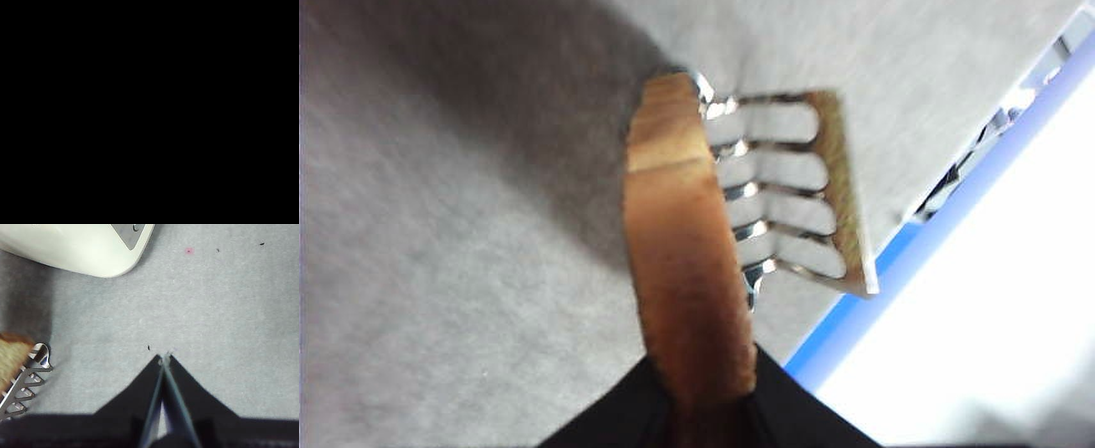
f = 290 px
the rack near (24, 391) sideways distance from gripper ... left: 18 cm
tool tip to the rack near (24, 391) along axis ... 18 cm
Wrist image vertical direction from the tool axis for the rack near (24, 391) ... down
